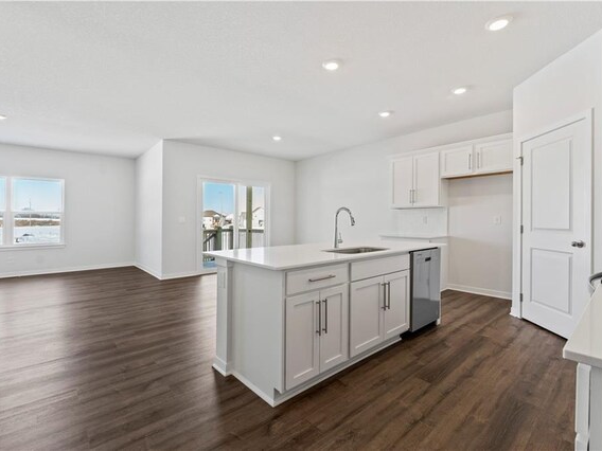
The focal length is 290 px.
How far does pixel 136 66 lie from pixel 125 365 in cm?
276

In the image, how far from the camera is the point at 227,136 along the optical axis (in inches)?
214

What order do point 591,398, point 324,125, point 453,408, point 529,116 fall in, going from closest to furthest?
point 591,398, point 453,408, point 529,116, point 324,125

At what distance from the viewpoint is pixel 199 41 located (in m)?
2.50

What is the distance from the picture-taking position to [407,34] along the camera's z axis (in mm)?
2407

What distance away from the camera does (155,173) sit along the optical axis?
5999mm

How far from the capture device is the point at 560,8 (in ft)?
7.18

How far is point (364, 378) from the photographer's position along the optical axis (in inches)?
85.4

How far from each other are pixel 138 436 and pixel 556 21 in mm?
4081

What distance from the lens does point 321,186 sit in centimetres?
710

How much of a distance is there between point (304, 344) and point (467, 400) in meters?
1.12

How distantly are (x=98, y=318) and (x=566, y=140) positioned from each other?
5.34 meters

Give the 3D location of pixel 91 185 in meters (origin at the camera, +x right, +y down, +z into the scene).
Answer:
(-4.83, -0.92, 6.78)

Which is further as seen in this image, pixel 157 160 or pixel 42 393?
pixel 157 160

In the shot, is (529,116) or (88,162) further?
(88,162)

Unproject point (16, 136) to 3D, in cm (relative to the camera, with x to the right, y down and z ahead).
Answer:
(-512, -161, 530)

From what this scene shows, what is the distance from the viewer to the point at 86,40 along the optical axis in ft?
8.17

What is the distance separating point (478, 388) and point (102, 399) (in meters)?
2.53

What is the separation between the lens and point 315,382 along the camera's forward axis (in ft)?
6.83

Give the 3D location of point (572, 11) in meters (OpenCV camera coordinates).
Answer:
(2.06, -1.63, 2.22)

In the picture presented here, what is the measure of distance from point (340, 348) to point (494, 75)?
325 cm

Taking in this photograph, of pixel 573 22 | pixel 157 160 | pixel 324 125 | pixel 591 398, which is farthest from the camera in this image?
pixel 157 160

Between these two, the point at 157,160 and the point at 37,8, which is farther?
the point at 157,160
